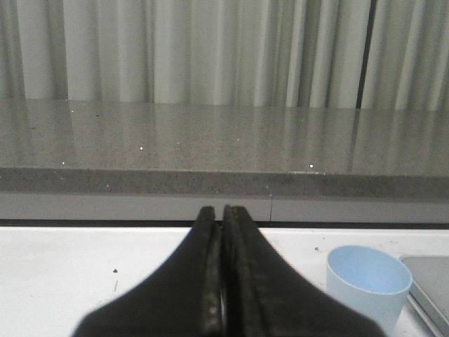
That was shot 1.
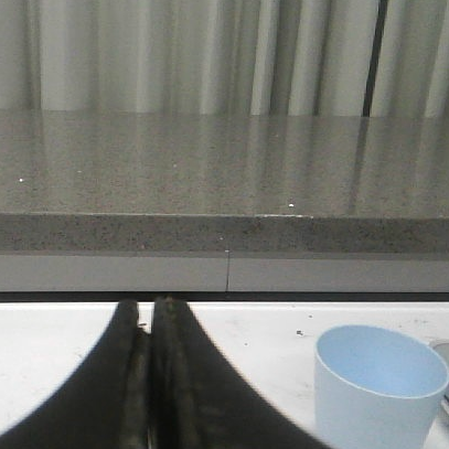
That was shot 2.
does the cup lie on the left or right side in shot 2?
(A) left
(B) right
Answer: B
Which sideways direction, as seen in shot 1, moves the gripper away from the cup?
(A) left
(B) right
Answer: A
